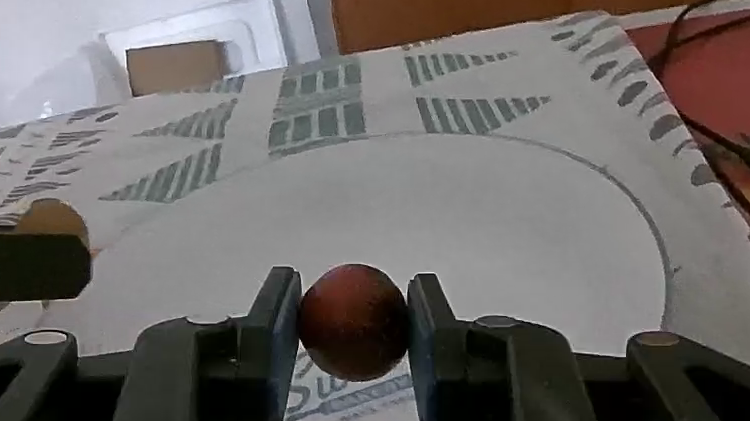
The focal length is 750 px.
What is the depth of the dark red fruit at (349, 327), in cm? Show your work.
Physical size ≈ 1.9 cm
Endpoints: (313, 361), (396, 286)
Apparent size = √((396 - 313)² + (361 - 286)²) = 112 px
Distance = focal length × physical size / apparent size = 750 × 1.9 / 112 = 12.7 cm
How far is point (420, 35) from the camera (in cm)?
73.7
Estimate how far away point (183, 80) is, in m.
1.815
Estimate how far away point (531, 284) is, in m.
0.246
